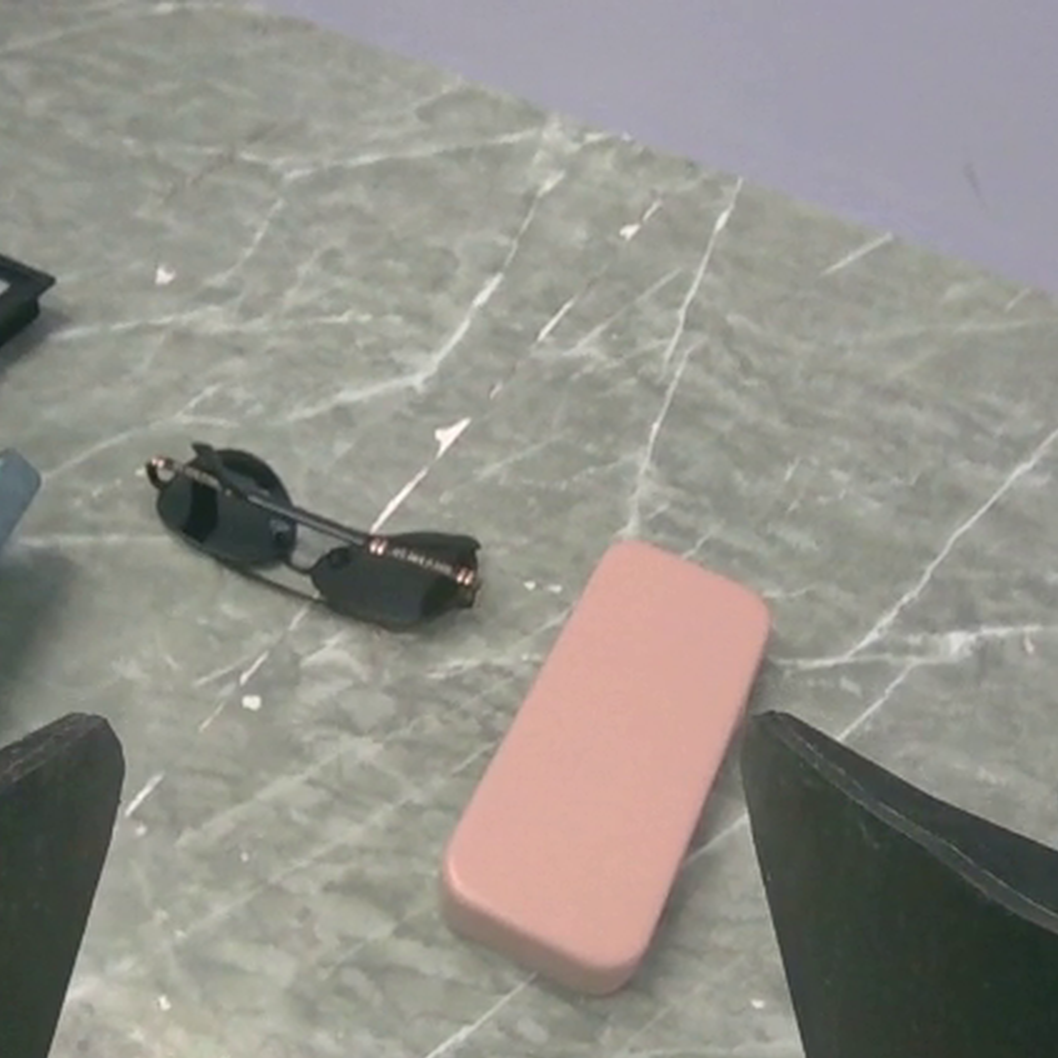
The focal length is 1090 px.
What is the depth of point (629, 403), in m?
0.517
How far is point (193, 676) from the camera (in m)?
0.406
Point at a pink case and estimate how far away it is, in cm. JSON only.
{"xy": [571, 839], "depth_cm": 34.4}
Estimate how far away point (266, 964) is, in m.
0.343
